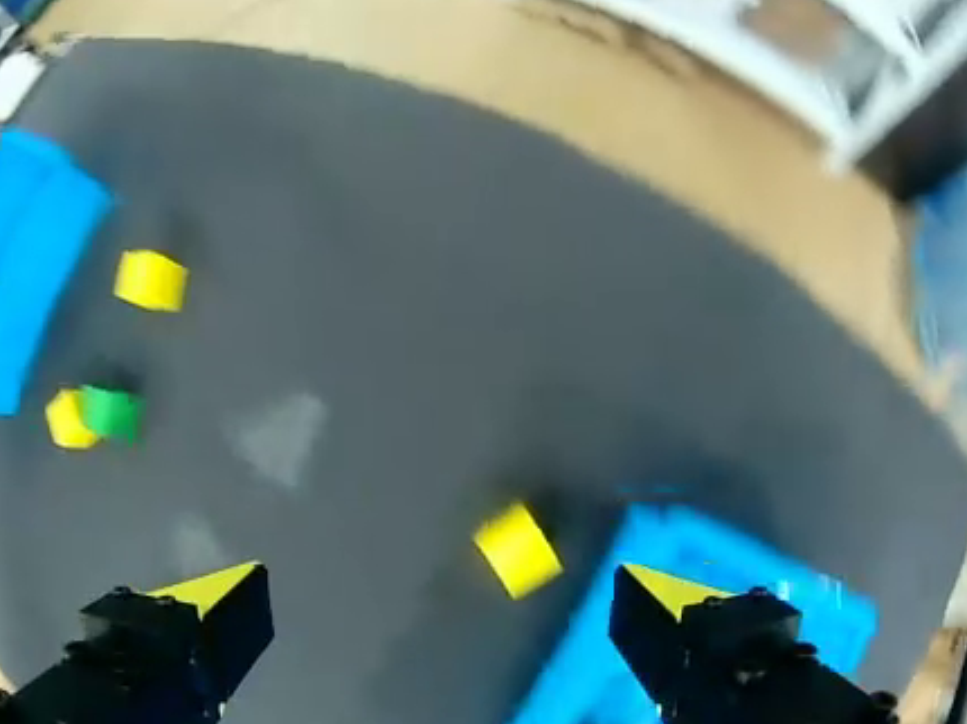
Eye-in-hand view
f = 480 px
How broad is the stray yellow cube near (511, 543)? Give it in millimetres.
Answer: 29 mm.
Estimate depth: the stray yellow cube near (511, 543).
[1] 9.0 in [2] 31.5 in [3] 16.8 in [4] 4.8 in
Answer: [1]
